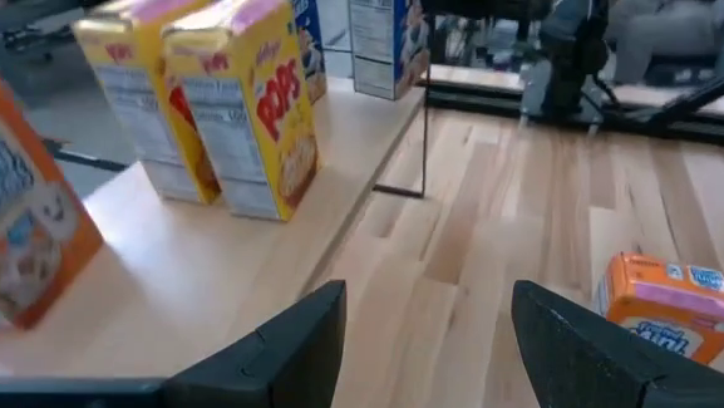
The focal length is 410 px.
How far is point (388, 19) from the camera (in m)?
0.304
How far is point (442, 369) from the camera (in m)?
0.357
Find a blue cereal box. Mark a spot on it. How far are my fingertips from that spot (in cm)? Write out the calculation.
Where the fingertips would meet: pixel (435, 300), depth ~ 11.0 cm
Blue cereal box: pixel (388, 20), depth ~ 30.4 cm
Ahead = object depth - fingertip depth = 30.4 - 11.0 = 19.4 cm
Right of the fingertips ~ -1.8 cm
Down from the fingertips ~ -17.6 cm
Total distance = sqrt(ahead**2 + right**2 + down**2) = sqrt(19.4**2 + (-1.8)**2 + (-17.6)**2) = 26.3 cm
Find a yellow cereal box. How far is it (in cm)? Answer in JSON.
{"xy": [117, 33], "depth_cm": 21.2}
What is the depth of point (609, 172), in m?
0.568
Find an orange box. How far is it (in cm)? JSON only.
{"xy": [669, 300], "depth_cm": 25.7}
